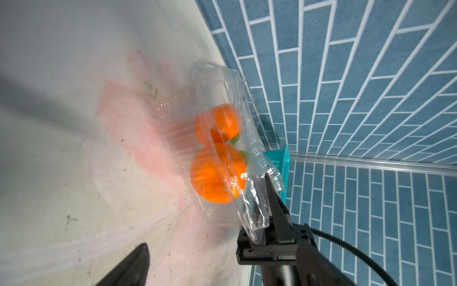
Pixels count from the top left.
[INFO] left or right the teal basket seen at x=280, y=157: Right.
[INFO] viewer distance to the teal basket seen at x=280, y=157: 0.464 m.
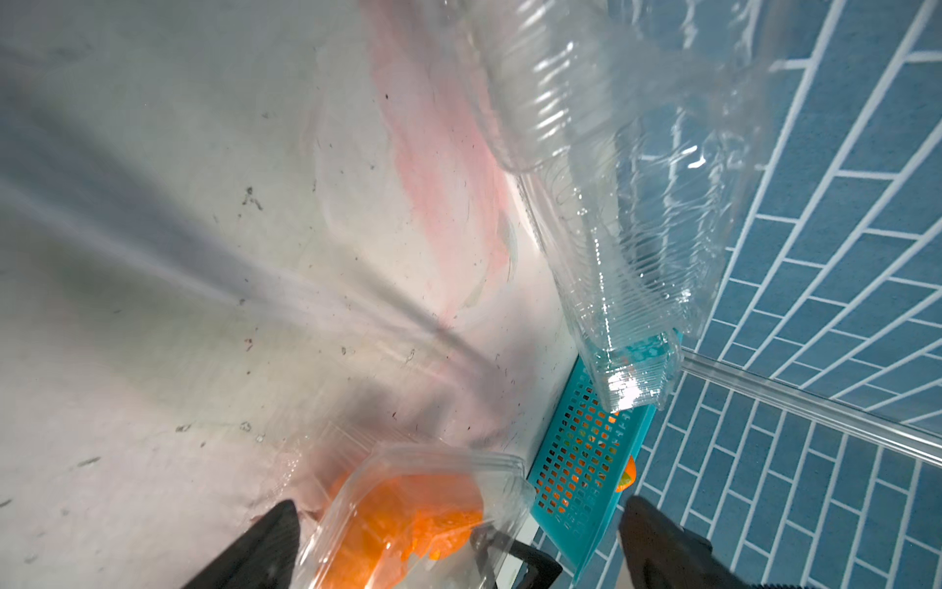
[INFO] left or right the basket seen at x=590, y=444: Right.
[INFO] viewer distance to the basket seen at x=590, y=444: 0.431 m.
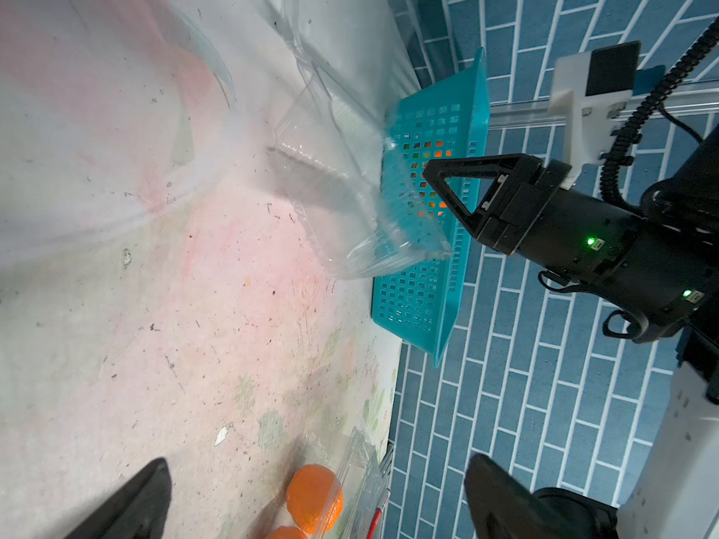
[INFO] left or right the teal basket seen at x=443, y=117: Right.
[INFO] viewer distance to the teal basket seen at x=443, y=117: 0.348 m.
